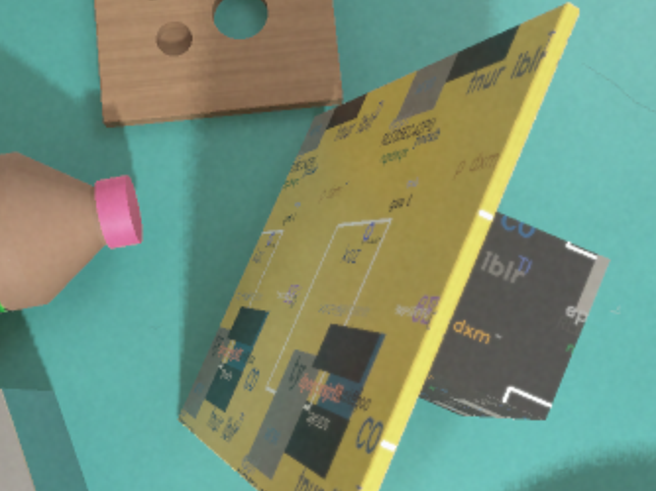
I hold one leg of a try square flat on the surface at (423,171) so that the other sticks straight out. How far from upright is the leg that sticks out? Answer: about 70 degrees
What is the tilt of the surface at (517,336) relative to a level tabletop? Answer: about 0 degrees
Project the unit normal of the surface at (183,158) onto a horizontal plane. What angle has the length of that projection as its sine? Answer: about 0 degrees
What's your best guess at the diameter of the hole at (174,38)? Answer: about 1.7 centimeters
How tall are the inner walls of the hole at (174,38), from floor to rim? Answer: about 0.7 centimeters
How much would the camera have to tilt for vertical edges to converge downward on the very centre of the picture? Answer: about 9 degrees
